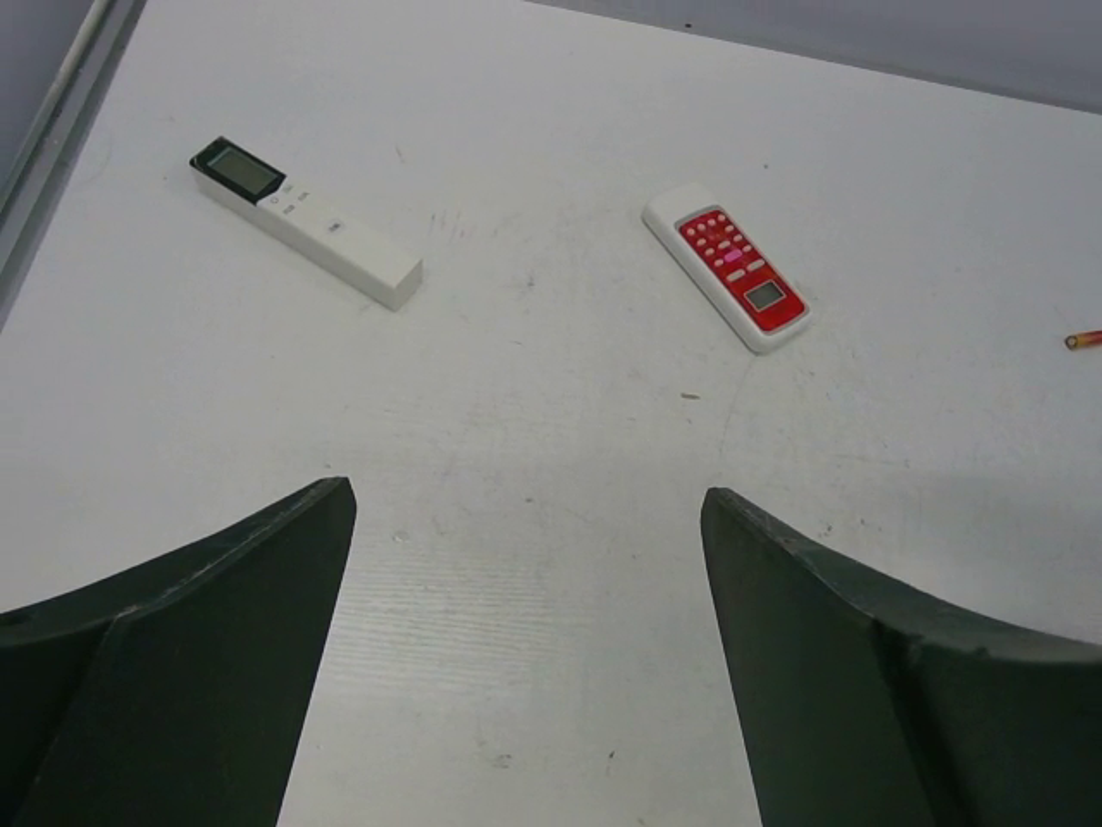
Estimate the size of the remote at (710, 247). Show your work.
Real size ≈ 13.2 cm
Edges: (665, 193), (788, 338)
Size in the image = √((788 − 665)² + (338 − 193)²) = 190 px
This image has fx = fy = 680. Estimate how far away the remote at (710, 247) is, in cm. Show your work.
Depth = focal length × real size ÷ size in the image = 680 × 13.2 ÷ 190 = 47.2 cm
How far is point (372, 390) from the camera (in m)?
0.384
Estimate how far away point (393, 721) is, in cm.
31.6
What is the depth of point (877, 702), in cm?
6.9
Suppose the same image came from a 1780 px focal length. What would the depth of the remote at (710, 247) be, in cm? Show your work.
Depth = focal length × real size ÷ size in the image = 1780 × 13.2 ÷ 190 = 123.7 cm
